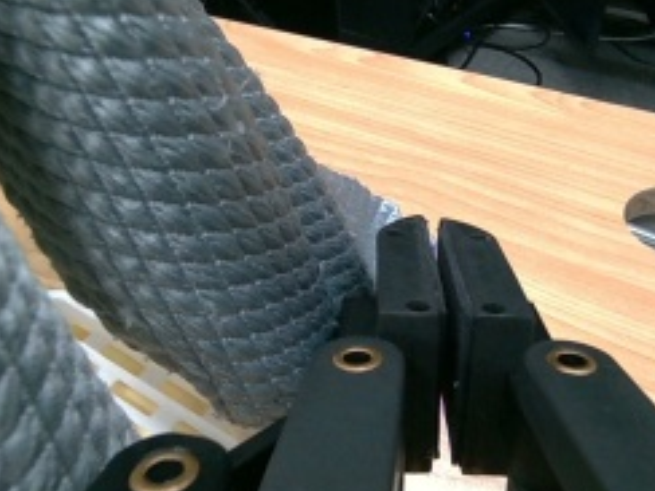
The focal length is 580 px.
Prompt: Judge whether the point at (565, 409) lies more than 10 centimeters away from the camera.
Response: no

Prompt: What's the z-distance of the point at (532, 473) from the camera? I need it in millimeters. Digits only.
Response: 70

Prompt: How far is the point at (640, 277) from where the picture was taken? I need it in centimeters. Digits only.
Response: 23.0

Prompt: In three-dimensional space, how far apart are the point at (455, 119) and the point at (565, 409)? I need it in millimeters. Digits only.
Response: 287

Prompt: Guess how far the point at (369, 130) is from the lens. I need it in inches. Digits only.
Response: 13.1

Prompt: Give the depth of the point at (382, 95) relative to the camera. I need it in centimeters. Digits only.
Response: 35.8

